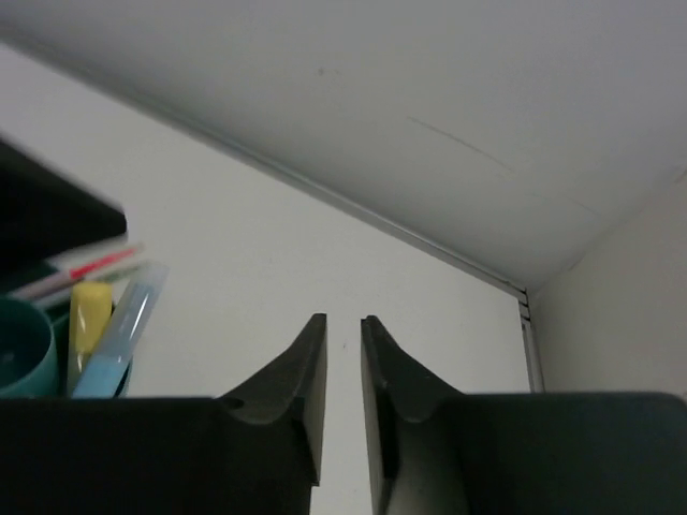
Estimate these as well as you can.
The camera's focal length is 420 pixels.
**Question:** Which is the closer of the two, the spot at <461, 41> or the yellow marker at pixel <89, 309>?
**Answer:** the yellow marker at pixel <89, 309>

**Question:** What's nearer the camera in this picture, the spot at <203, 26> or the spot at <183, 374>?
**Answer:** the spot at <183, 374>

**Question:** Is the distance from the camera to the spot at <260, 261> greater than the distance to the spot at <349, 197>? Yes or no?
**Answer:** no

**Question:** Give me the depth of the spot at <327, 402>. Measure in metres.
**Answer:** 0.430 meters

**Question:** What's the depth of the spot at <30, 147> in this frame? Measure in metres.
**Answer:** 0.457 meters

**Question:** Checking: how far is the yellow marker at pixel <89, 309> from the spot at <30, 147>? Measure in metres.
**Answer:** 0.299 meters

